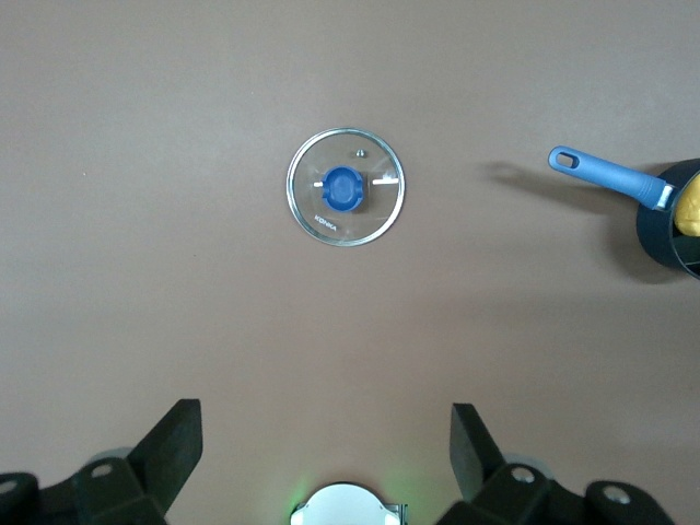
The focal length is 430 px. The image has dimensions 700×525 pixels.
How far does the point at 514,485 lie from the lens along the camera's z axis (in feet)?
0.333

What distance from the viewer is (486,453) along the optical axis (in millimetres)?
116

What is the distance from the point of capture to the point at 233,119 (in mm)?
618

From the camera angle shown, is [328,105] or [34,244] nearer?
[328,105]

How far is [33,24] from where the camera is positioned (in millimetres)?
608

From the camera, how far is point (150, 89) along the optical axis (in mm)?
616

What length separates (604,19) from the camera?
0.566 metres

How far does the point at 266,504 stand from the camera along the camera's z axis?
742mm

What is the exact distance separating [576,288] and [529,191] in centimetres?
16.5

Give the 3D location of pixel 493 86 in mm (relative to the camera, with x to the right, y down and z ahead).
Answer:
(197, -253, 590)

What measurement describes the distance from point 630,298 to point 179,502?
32.59 inches

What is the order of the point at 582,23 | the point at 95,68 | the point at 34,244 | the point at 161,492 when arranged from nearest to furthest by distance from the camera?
the point at 161,492, the point at 582,23, the point at 95,68, the point at 34,244

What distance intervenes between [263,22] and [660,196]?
1.892 feet

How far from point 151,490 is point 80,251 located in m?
0.679

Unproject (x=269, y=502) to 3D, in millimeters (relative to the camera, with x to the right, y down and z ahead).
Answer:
(-147, 414, 740)

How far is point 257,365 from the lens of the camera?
69.1cm

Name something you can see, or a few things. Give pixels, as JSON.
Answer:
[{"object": "glass lid", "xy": [347, 189]}]

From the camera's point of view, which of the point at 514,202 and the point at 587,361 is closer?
the point at 514,202
